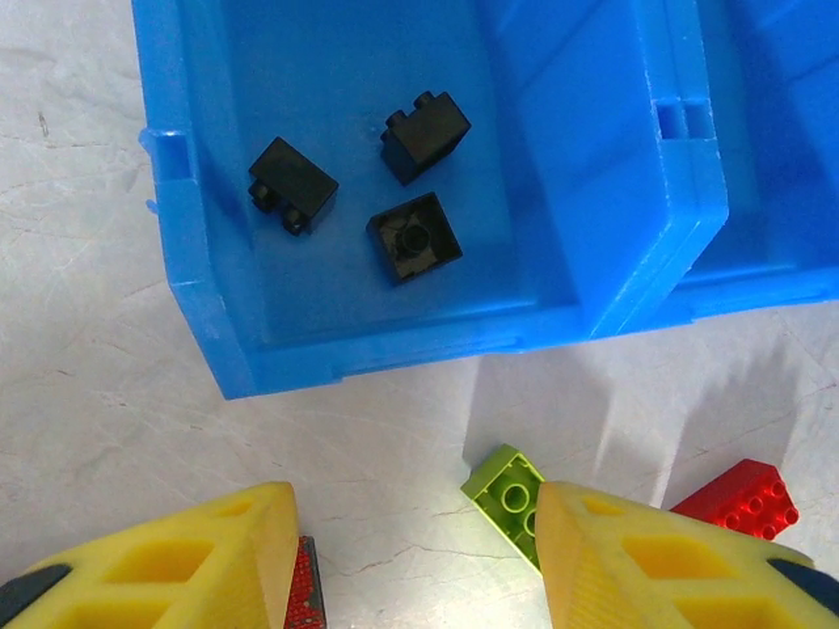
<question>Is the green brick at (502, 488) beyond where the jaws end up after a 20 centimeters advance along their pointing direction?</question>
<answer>No</answer>
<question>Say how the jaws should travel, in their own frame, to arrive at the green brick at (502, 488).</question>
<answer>Move 41 millimeters to the right, 100 millimeters down and 107 millimeters forward.</answer>
